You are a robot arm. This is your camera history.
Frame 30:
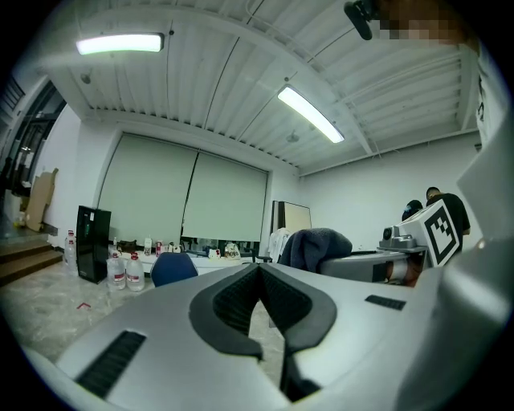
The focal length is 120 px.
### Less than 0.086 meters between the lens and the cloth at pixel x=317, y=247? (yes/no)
no

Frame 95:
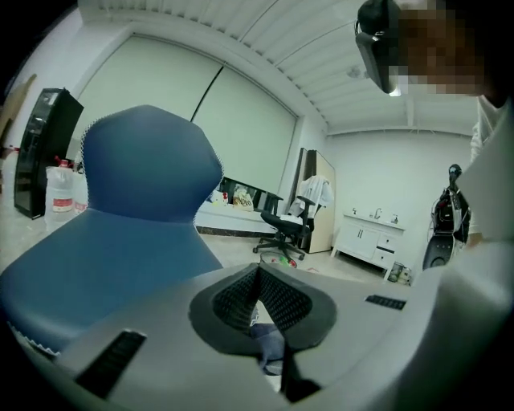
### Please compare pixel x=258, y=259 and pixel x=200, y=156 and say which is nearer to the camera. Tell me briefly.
Pixel x=200, y=156 is the nearer one.

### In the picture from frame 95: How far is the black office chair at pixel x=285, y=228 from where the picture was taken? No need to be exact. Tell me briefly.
Somewhere near 1.2 meters.

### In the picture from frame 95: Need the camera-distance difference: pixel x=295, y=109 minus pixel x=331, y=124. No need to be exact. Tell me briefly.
Estimated -0.4 meters.

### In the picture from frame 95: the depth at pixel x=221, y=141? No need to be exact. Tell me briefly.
Approximately 1.6 meters.

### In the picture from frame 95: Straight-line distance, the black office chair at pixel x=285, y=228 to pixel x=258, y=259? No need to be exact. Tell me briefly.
My estimate is 0.4 meters.

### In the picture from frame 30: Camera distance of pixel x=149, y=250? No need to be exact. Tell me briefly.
1.7 meters or so.

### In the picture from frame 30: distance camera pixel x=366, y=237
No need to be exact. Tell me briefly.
Somewhere near 1.9 meters.

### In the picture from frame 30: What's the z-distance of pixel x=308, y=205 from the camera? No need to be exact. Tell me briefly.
Its depth is about 3.1 meters.

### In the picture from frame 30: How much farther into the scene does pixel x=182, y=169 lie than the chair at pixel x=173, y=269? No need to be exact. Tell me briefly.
Approximately 1.2 meters.

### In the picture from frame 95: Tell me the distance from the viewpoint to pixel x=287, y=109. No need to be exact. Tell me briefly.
2.0 meters, roughly.

